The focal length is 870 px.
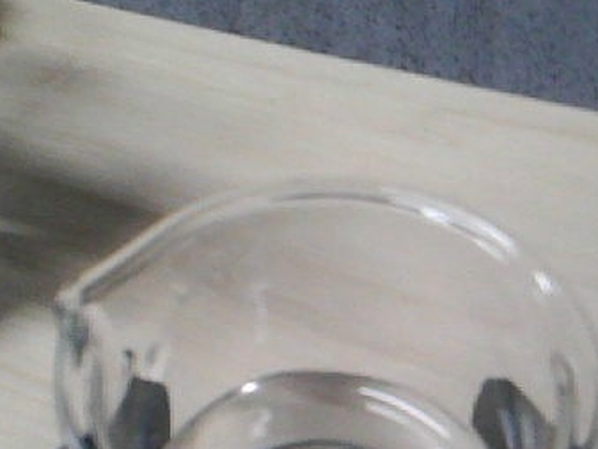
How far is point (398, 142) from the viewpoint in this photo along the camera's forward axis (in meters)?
0.264

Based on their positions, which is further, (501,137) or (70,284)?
(501,137)

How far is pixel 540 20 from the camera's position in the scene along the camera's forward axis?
36.2 cm

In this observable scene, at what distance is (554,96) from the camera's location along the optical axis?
315mm

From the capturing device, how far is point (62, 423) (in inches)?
3.64

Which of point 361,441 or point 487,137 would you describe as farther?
point 487,137

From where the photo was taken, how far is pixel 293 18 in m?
0.371

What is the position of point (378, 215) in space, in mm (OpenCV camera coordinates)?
(9, -1, 101)

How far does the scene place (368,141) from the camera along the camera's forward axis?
265mm

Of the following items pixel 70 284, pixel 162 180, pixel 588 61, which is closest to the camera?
pixel 70 284

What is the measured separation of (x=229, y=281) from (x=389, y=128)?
0.176 m

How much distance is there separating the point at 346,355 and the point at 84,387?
31 mm

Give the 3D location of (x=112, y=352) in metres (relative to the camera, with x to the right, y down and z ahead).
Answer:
(-0.019, 0.013, 0.091)

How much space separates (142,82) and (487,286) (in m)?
0.218

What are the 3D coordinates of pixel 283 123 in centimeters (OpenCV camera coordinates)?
(-0.5, -3.2, 27.5)

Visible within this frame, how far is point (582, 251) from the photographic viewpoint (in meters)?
0.223

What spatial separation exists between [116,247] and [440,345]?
14.8 centimetres

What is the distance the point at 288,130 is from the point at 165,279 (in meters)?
0.176

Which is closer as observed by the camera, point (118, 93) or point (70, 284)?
point (70, 284)

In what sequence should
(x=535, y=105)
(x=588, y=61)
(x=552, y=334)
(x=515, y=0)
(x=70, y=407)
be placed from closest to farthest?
1. (x=70, y=407)
2. (x=552, y=334)
3. (x=535, y=105)
4. (x=588, y=61)
5. (x=515, y=0)

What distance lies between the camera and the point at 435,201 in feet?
0.778

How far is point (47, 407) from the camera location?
193 mm
